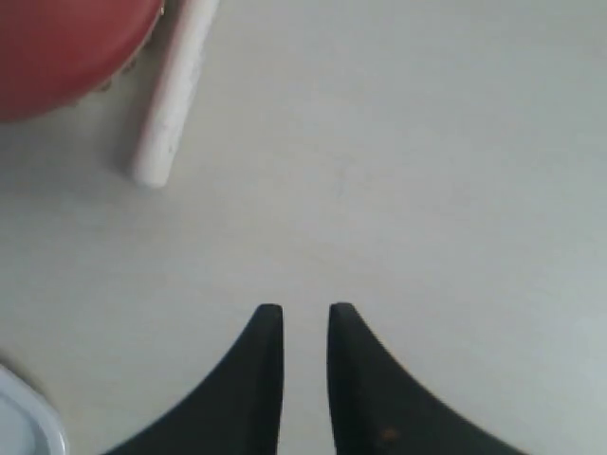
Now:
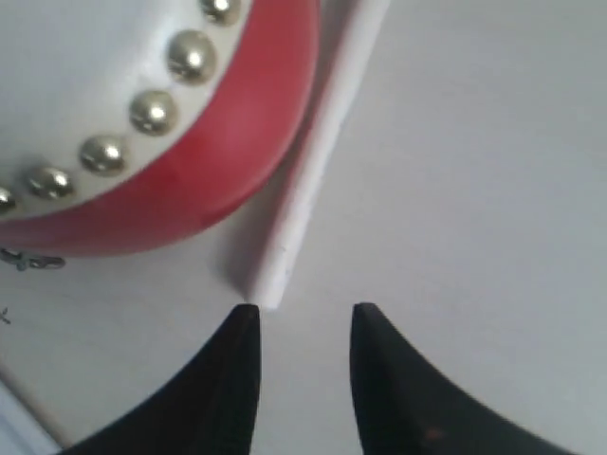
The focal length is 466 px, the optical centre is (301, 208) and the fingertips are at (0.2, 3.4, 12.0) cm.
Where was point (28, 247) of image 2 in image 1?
out of view
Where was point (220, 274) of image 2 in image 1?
[102, 156]
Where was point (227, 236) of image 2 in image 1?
[109, 114]
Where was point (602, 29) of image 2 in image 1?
out of view
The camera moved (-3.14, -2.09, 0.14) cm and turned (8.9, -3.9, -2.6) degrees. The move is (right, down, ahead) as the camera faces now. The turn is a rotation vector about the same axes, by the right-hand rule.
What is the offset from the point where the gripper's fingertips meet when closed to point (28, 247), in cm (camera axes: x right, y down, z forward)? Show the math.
Same point in image 1: out of view, so can't triangulate
Depth by eye ≈ 11.0 cm
Right of the camera = (x − centre x) × depth ÷ focal length = (28 − 301) × 11.0 ÷ 466 = -6.4 cm
Down from the camera = (y − centre y) × depth ÷ focal length = (247 − 208) × 11.0 ÷ 466 = 0.9 cm
From the fingertips = (right, down, depth) − fingertips = (-6.4, 0.9, 11.0) − (0.2, 3.4, 12.0) = (-6.6, -2.5, -1.0) cm
Between the fingers? no
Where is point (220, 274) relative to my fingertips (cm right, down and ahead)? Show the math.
Same point in image 1: (102, 156)
Lens distortion: small
With the camera's turn undone = (102, 156) rotated by (-8.9, 3.9, 2.6) degrees = (141, 221)
Parallax in x = 141 − 220 = -79 px
Pixels from centre = 141 − 301 = -160 px
Depth = (focal length × move right − pixels from centre × move ahead) ÷ parallax = (466 × (-3.14) − (-160) × 0.14) ÷ (-79) = (-1463.24 − (-22.4)) ÷ (-79) = -1440.84 ÷ (-79) = 18.2 cm
Right of the camera = (x − centre x) × depth ÷ focal length = (220 − 301) × 18.2 ÷ 466 = -3.2 cm
Down from the camera = (y − centre y) × depth ÷ focal length = (274 − 208) × 18.2 ÷ 466 = 2.6 cm
From the fingertips = (right, down, depth) − fingertips = (-3.2, 2.6, 18.2) − (0.2, 3.4, 12.0) = (-3.4, -0.8, 6.2) cm
Between the fingers? no
